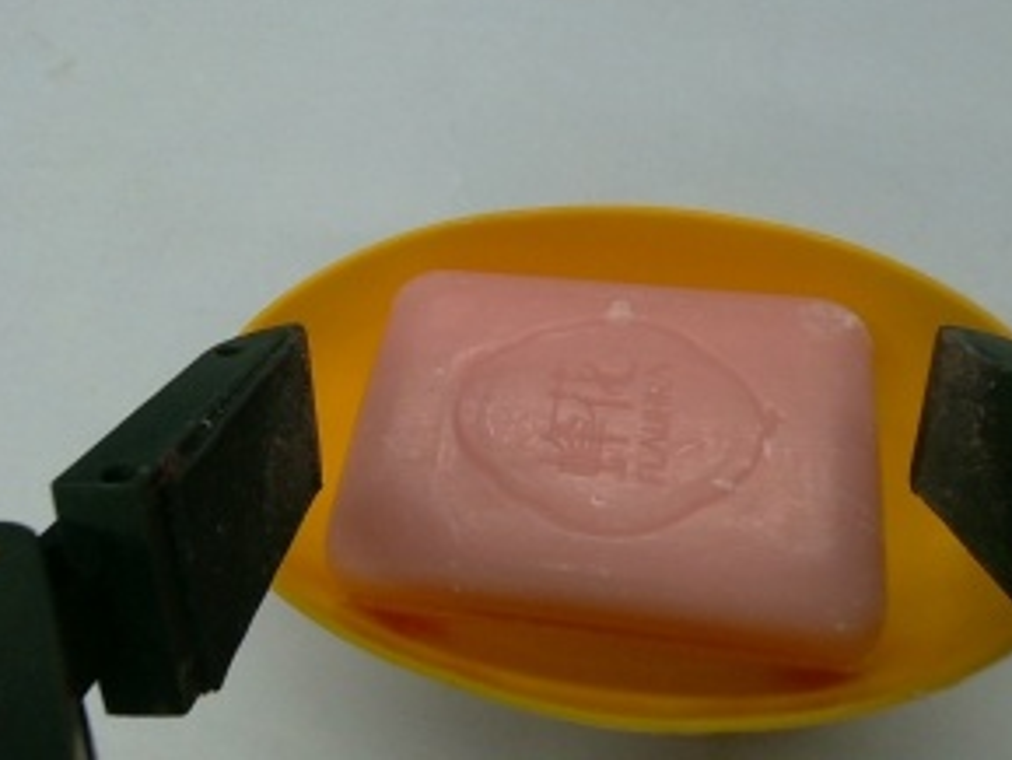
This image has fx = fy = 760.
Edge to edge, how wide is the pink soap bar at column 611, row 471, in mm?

roughly 49 mm

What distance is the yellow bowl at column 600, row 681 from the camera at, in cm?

roughly 10.4 cm

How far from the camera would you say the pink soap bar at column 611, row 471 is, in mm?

roughly 105 mm

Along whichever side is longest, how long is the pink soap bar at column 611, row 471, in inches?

roughly 2.9 in

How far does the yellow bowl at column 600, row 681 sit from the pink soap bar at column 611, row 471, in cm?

roughly 2.9 cm

